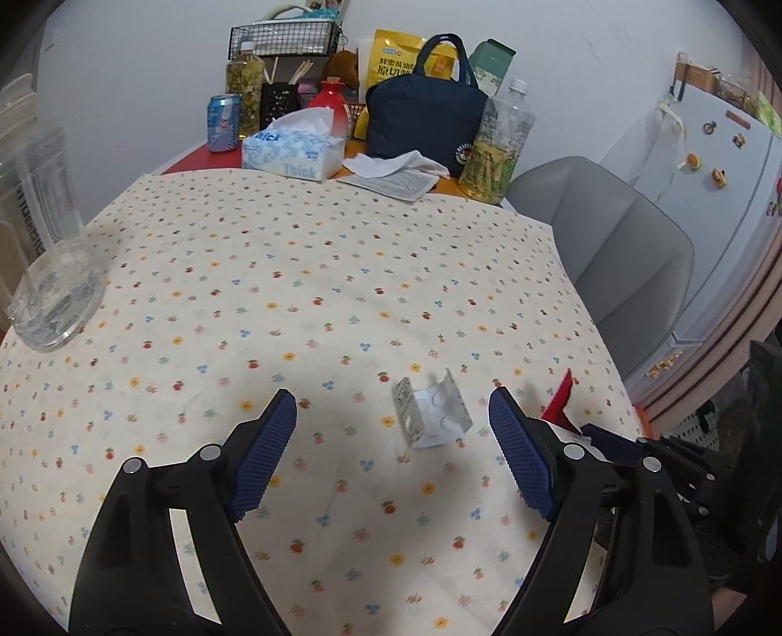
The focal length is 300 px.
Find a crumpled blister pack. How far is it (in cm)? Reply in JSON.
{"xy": [430, 414], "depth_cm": 17.7}
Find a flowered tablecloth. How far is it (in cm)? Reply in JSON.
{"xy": [313, 293], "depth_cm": 23.7}
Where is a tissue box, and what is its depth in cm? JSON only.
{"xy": [293, 148], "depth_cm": 35.1}
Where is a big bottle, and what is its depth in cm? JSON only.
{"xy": [496, 146], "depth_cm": 41.2}
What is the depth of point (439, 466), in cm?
16.3
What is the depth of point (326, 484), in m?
0.143
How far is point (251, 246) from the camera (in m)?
0.263
